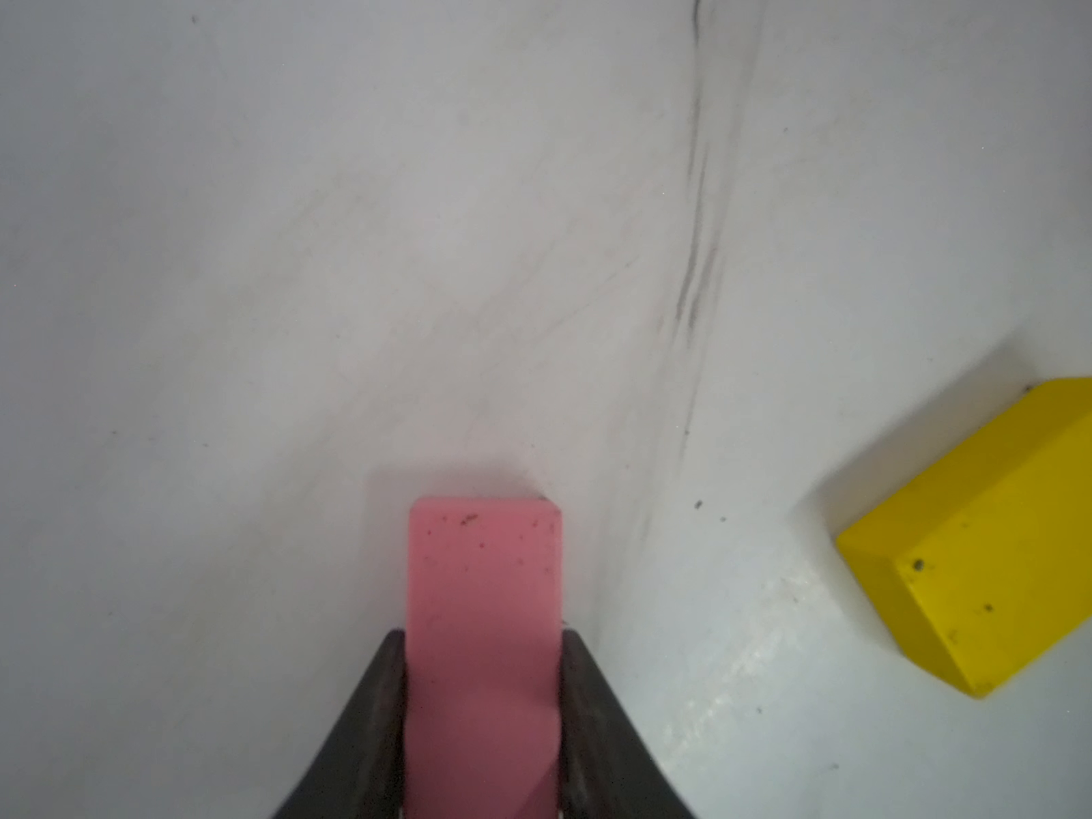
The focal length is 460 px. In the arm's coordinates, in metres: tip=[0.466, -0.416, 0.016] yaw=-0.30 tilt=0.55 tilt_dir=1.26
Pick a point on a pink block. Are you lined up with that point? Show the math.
Pink block: at (482, 731)
Spot straight below the gripper: (484, 659)
Error right in the picture ≈ -0.001 m
Error up in the picture ≈ -0.008 m
Picture right, in the arm's axes = (cos(yaw), sin(yaw)) = (cos(-0.30), sin(-0.30)) = (0.955, -0.296)
Picture up, in the arm's axes = (-sin(yaw), cos(yaw)) = (0.296, 0.955)
Move = error right × picture right + error up × picture up = -0.001 × (0.955, -0.296) + (-0.008) × (0.296, 0.955) = (-0.003, -0.007) m
Goal = tip + move = (0.466, -0.416) + (-0.003, -0.007) = (0.463, -0.423) m
Distance to move = √((-0.003)² + (-0.007)²) = 0.008 m
Lined up (within 0.02 m)? 0.008 < 0.02, so yes
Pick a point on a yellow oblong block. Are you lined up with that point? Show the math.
Yellow oblong block: at (1001, 547)
Spot straight below the gripper: (484, 659)
Error right in the picture ≈ 0.096 m
Error up in the picture ≈ 0.024 m
Picture right, in the arm's axes = (cos(yaw), sin(yaw)) = (cos(-0.30), sin(-0.30)) = (0.955, -0.296)
Picture up, in the arm's axes = (-sin(yaw), cos(yaw)) = (0.296, 0.955)
Move = error right × picture right + error up × picture up = 0.096 × (0.955, -0.296) + 0.024 × (0.296, 0.955) = (0.099, -0.005) m
Goal = tip + move = (0.466, -0.416) + (0.099, -0.005) = (0.565, -0.421) m
Distance to move = √(0.099² + (-0.005)²) = 0.099 m
Lined up (within 0.02 m)? 0.099 ≥ 0.02, so no
